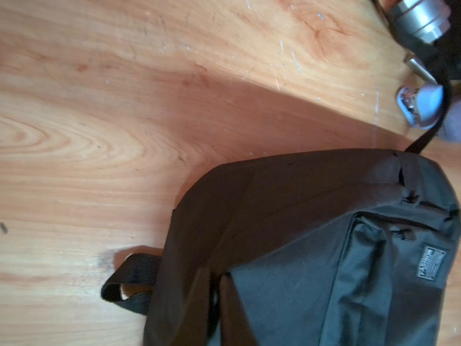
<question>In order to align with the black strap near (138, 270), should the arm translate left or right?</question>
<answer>Left</answer>
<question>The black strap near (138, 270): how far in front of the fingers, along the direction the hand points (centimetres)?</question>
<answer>About 6.9 centimetres</answer>
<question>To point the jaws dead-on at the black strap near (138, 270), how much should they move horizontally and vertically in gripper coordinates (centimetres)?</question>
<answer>Left by 7.1 centimetres and down by 8.5 centimetres</answer>
